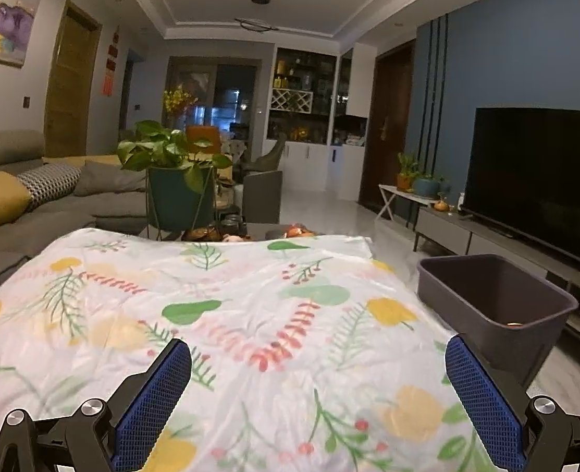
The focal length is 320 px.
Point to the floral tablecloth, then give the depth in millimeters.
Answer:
(229,339), 307 millimeters

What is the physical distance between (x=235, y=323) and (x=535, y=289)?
46.9cm

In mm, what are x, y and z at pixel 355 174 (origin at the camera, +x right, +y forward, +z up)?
(952, 4549, 903)

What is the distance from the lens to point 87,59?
2523 millimetres

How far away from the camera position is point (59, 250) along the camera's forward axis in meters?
0.484

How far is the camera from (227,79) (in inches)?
178.61

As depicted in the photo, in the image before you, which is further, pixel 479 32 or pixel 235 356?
pixel 479 32

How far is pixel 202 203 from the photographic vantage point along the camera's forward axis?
0.727 metres

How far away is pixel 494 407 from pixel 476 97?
2.783 meters

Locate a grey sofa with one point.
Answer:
[25, 232]

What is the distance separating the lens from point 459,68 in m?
2.282

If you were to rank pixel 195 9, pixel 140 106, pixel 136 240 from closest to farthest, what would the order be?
pixel 136 240
pixel 195 9
pixel 140 106

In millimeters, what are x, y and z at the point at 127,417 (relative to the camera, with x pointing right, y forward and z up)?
(-48, 71, -50)

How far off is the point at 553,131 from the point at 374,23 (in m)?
2.756

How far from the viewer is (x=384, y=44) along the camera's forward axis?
375.3cm

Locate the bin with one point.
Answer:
(500,307)

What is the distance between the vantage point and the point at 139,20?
10.109 feet

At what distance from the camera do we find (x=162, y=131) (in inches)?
25.50

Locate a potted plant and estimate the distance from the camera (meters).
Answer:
(177,182), 0.681 meters

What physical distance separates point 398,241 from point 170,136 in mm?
2400

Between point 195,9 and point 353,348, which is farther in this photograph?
point 195,9
